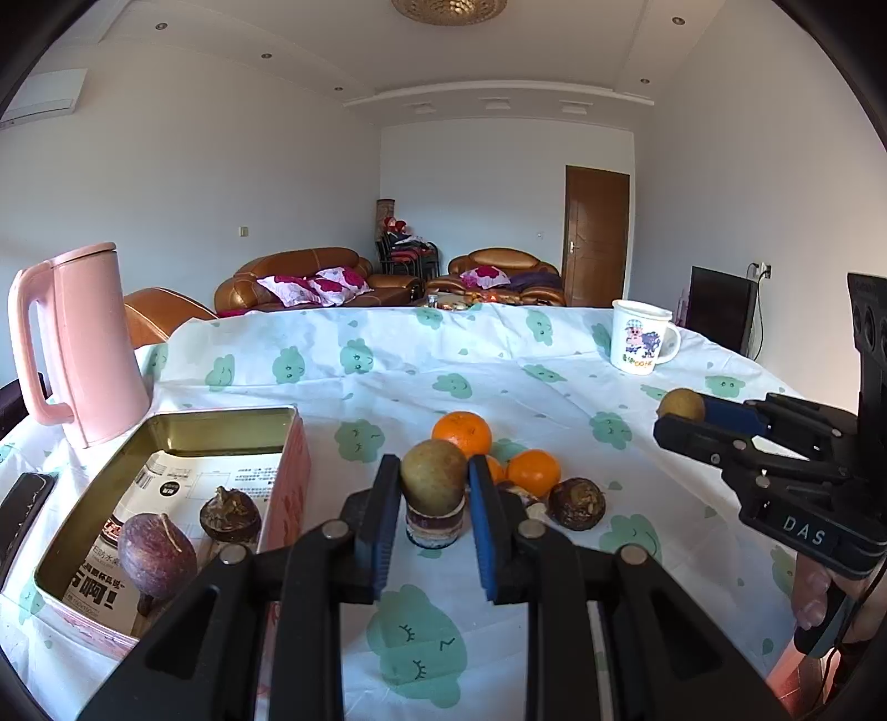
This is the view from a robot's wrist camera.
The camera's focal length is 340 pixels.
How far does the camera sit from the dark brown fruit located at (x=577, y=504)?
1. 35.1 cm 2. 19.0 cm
2.
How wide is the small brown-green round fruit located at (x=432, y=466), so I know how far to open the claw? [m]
0.021 m
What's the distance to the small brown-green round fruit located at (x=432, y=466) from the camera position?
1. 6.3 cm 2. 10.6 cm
2.
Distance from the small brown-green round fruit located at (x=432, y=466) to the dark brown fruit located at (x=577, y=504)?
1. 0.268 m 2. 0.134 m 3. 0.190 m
2.
